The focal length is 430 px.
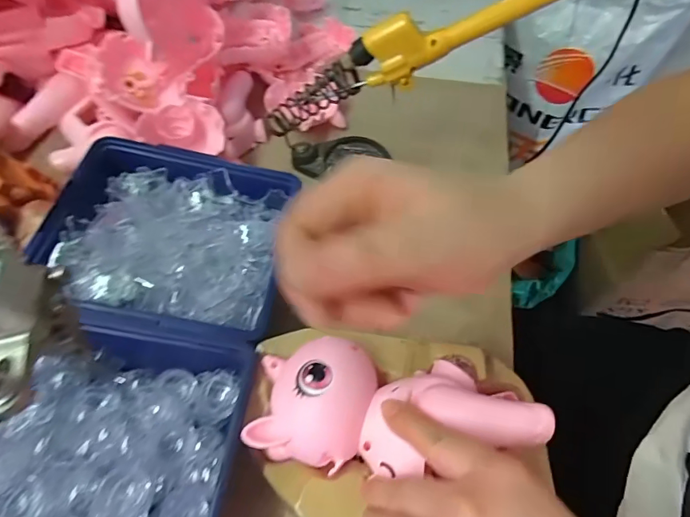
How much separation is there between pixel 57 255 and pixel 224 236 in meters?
0.108

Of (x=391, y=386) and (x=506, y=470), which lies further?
(x=391, y=386)

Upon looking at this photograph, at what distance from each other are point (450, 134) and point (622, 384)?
0.316 meters

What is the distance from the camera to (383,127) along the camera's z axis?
1.582 feet

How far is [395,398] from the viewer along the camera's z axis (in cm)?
23.1

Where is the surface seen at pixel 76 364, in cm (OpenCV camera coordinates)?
(-17.0, 6.7, 27.3)

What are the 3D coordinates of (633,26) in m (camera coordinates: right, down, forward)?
(0.401, -0.323, 0.599)

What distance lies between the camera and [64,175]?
37.7 centimetres

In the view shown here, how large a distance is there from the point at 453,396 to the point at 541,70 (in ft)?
2.103

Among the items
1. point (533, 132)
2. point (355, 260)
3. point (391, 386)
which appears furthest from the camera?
point (533, 132)

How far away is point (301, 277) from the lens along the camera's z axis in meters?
0.139

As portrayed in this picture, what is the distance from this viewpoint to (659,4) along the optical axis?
0.581 m

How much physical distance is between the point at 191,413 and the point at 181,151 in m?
0.197

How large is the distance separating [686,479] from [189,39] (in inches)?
19.63

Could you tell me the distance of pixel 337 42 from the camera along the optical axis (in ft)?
1.647

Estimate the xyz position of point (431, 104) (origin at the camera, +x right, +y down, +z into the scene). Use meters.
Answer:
(0.094, -0.169, 0.471)

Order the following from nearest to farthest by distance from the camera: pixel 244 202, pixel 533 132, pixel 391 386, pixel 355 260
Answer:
pixel 355 260
pixel 391 386
pixel 244 202
pixel 533 132

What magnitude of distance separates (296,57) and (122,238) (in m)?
0.304

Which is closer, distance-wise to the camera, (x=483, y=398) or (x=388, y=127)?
(x=483, y=398)

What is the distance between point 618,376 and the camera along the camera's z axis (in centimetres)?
45.1

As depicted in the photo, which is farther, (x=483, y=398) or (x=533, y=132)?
(x=533, y=132)

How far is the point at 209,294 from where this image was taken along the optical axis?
1.011ft

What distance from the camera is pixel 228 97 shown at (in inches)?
16.41
